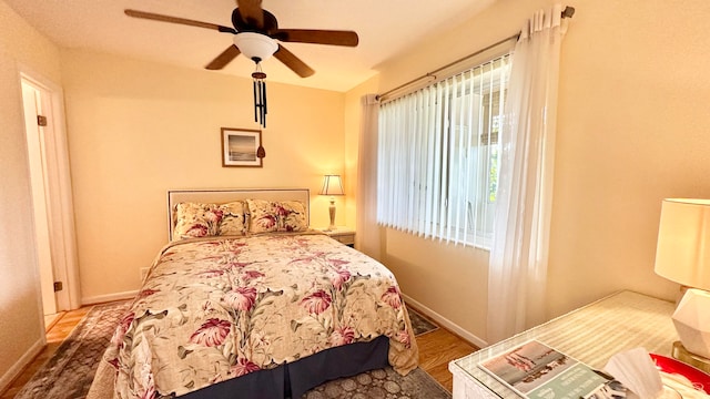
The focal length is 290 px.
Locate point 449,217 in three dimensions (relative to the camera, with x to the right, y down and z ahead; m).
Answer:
(0.79, 0.15, 2.40)

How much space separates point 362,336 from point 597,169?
1611 millimetres

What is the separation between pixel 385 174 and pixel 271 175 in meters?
1.44

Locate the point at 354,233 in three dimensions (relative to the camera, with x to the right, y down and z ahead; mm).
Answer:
(-7, 418, 3568)

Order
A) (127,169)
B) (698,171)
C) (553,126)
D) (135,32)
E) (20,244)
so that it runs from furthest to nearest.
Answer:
(127,169) > (135,32) > (20,244) > (553,126) > (698,171)

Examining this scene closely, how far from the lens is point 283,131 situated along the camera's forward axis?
11.9 feet

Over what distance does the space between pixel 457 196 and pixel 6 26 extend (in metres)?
3.42

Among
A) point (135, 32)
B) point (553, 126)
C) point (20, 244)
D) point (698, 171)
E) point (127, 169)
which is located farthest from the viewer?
point (127, 169)

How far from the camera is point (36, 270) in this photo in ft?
7.13

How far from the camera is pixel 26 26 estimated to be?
220 cm

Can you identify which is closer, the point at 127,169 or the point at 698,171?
the point at 698,171

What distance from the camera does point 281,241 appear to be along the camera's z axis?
264 centimetres

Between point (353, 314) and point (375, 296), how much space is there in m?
0.18

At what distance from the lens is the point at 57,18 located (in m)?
2.18

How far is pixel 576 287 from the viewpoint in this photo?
1.62 m

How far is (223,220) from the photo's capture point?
114 inches

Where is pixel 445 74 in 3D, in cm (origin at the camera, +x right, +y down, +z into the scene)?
(74, -103, 238)

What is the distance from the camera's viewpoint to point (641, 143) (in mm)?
1360

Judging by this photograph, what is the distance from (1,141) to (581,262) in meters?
3.62

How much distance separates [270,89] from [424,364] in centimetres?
330

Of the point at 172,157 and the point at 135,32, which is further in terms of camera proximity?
the point at 172,157

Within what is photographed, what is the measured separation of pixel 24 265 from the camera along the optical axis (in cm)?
206

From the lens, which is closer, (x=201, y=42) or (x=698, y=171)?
(x=698, y=171)
